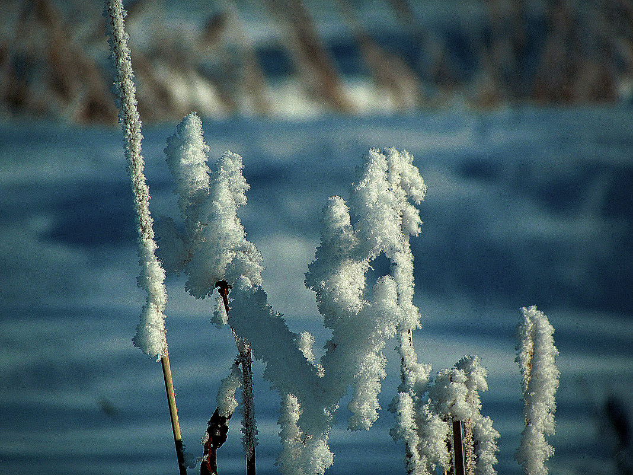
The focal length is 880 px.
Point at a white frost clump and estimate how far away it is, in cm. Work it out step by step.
Location: (206, 215)
Opposite edges: (191, 114), (221, 319)
Size in the image = √((221 - 191)² + (319 - 114)²) = 207 px
True size ≈ 8.5 cm
Depth = focal length · true size / size in the image = 880 · 8.5 / 207 = 36.1 cm
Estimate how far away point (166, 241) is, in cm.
36.3
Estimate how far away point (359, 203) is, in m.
0.344
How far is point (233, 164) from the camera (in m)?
0.365
